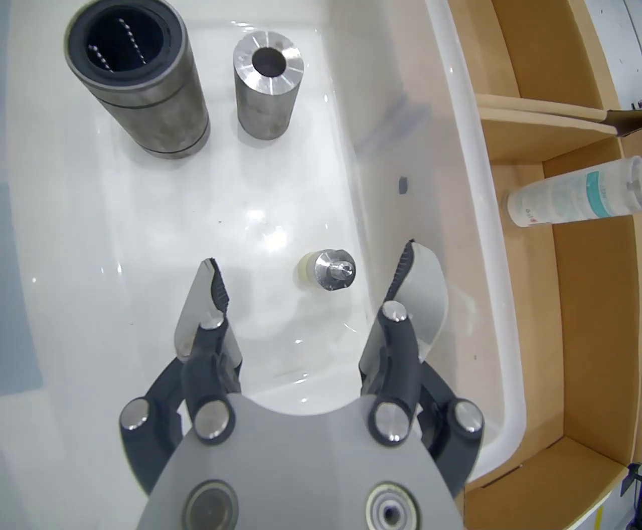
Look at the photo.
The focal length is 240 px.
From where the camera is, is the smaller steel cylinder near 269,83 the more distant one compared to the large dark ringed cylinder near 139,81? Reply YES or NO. YES
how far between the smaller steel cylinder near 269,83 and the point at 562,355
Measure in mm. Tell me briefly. About 378 mm, straight-line.
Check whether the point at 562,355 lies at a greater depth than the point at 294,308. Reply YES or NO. YES
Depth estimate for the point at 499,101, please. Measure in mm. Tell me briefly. Around 141 mm.
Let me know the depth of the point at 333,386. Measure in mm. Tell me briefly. I'd estimate 184 mm.
